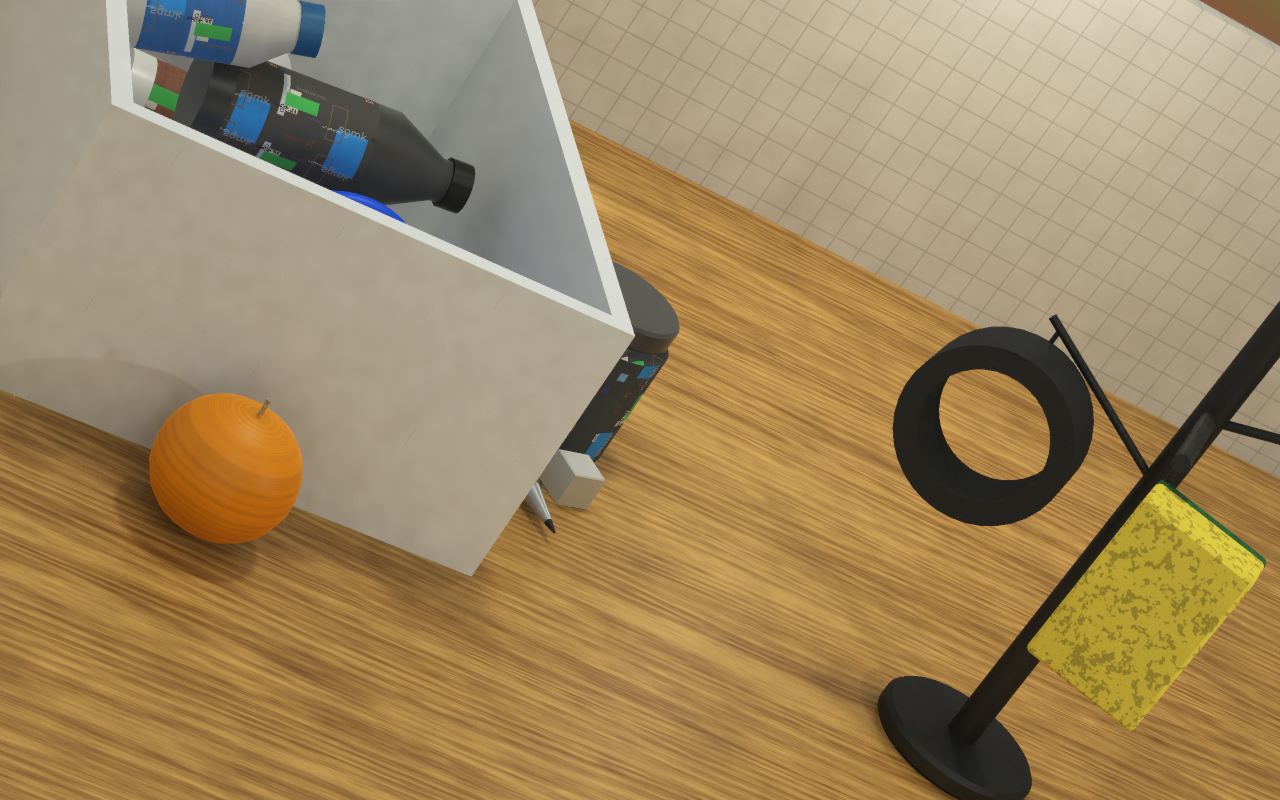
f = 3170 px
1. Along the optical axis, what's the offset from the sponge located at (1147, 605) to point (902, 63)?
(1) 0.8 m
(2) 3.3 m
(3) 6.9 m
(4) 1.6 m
1
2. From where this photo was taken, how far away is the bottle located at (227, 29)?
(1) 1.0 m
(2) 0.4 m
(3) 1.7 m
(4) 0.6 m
3
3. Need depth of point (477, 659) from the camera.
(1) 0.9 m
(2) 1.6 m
2
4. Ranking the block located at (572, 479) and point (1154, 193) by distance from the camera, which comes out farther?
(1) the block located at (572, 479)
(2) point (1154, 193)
2
